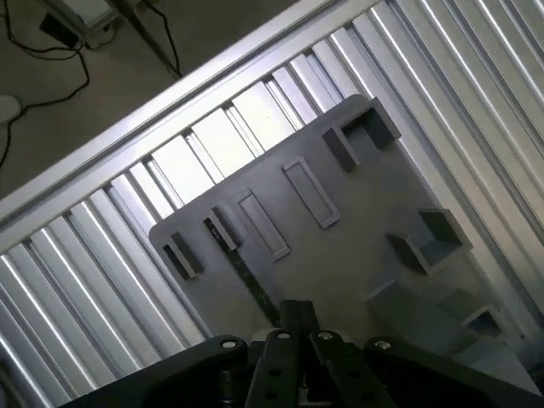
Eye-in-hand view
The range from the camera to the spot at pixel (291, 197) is 267 mm.
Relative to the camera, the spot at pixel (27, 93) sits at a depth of 1086 mm.
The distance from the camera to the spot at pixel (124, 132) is 269 mm.
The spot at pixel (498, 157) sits 275 mm from the camera.
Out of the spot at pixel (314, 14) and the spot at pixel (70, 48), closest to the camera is the spot at pixel (314, 14).
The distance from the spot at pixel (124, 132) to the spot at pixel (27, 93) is 1109 mm.
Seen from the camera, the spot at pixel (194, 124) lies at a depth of 273 mm.
